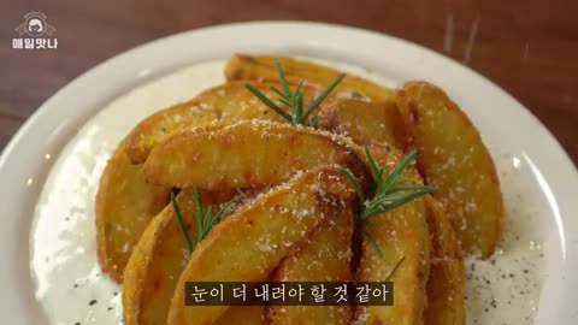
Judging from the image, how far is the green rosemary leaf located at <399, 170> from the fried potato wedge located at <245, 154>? 6.4 centimetres
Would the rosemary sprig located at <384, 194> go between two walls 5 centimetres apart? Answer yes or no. yes
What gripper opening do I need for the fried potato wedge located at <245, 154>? 2.6 centimetres
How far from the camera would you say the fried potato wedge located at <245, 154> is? 45.9 centimetres
